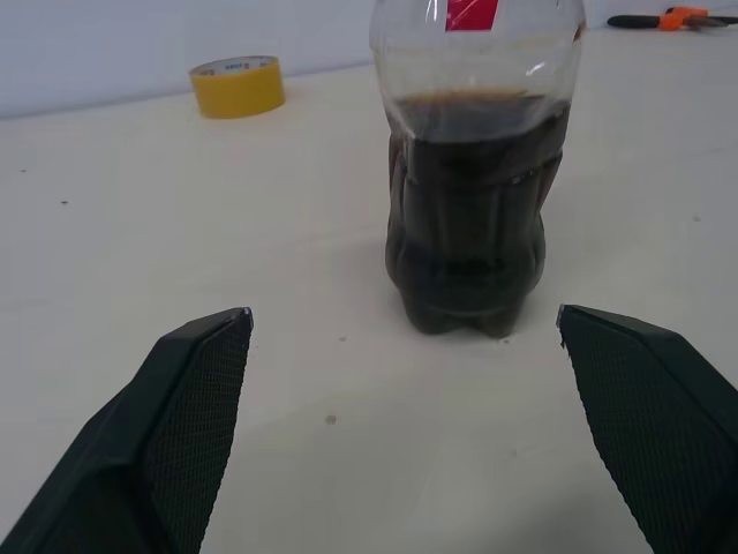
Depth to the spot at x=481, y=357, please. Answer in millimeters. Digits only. 161
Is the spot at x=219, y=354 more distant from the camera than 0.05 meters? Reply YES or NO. YES
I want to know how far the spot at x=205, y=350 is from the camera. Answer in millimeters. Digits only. 77
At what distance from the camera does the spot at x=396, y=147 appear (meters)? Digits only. 0.146
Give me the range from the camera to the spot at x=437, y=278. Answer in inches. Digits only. 6.1
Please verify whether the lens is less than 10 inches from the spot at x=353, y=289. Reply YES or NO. YES
